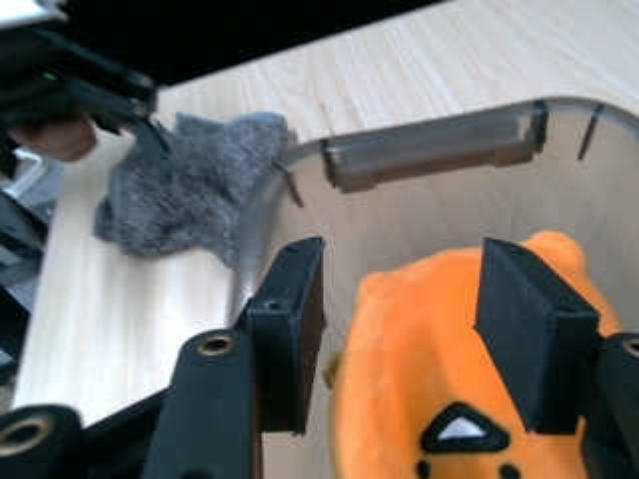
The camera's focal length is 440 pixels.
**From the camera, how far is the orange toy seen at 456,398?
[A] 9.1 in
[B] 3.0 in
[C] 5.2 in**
C

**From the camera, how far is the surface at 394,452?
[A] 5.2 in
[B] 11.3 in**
A

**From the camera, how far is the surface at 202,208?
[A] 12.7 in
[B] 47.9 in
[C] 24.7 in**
A

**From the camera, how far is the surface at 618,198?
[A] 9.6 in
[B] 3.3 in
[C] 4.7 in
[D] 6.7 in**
D

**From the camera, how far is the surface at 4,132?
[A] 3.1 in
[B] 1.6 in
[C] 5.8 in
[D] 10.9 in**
D

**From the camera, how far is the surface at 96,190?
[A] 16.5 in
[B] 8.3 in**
A

